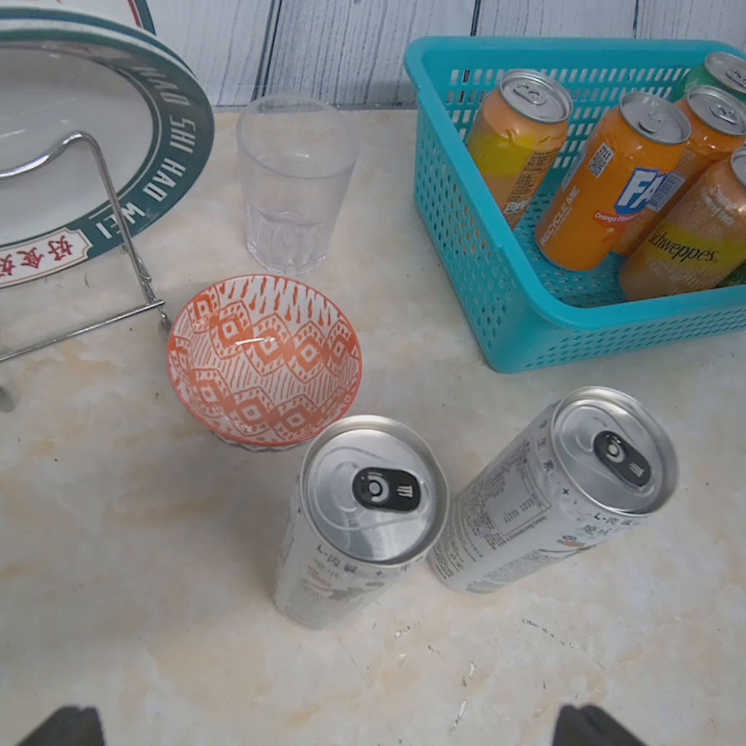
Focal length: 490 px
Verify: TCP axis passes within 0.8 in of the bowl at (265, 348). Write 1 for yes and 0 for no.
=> 0
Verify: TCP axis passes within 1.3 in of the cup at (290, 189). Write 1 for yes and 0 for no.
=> 0
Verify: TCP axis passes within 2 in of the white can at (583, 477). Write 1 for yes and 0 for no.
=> 0
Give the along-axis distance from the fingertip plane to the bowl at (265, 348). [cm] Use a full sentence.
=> The axial distance from the jaws to the bowl at (265, 348) is 26.6 cm.
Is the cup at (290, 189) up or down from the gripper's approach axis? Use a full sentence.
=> In the gripper's own frame, pointing straight at the cup at (290, 189) requires the gripper to move up.
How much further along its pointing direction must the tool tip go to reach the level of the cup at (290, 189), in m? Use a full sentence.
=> Projected onto the approach axis, the distance from the fingertips to the cup at (290, 189) comes to 0.288 m.
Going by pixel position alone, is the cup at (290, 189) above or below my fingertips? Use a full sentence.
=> The cup at (290, 189) appears above the fingertips in the picture.
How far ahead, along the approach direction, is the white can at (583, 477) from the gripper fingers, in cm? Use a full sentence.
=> Only counting the approach direction, the white can at (583, 477) is forward of the fingertip plane by 9.9 cm.
